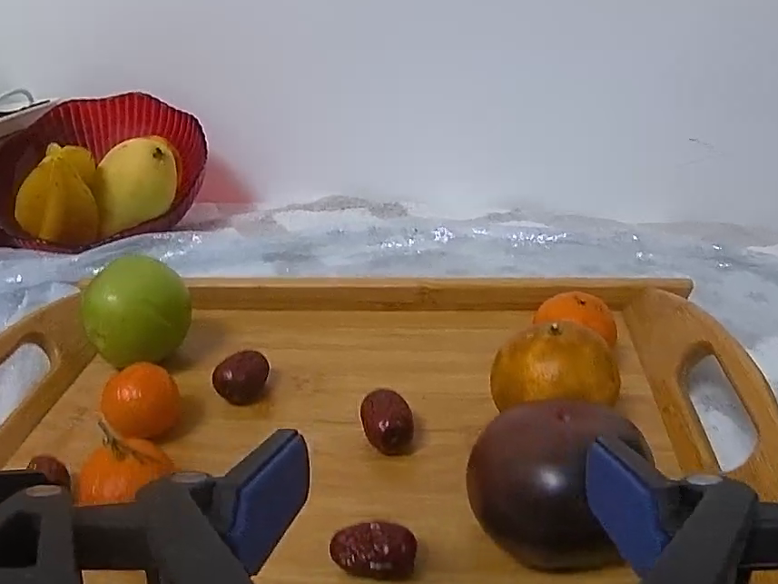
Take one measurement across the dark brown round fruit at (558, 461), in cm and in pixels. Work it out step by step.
Actual size ≈ 5.8 cm
Endpoints: (527, 566), (577, 400)
Size in pixels = √((577 − 527)² + (566 − 400)²) = 173 px
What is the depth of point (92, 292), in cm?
31.2
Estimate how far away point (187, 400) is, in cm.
30.9
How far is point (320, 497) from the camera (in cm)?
25.1
